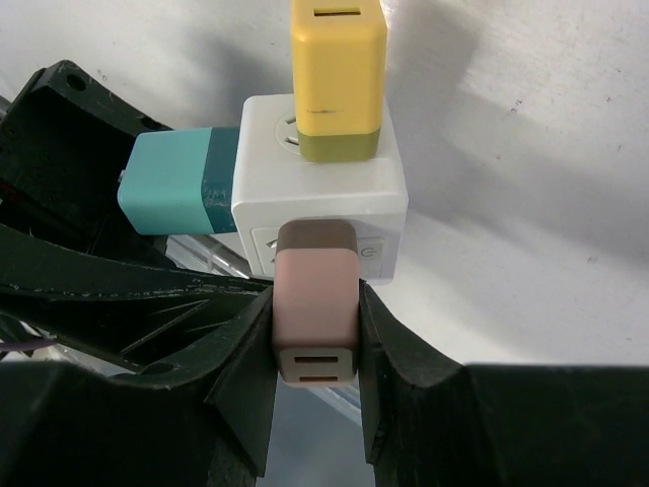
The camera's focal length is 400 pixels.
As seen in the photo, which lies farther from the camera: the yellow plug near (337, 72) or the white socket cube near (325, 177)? the white socket cube
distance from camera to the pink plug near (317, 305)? approximately 0.116 meters
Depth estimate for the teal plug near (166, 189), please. approximately 0.139 meters
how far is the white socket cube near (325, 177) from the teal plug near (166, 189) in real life approximately 0.056 meters
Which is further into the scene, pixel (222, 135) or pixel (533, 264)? pixel (533, 264)
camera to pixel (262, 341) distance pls approximately 0.090 meters
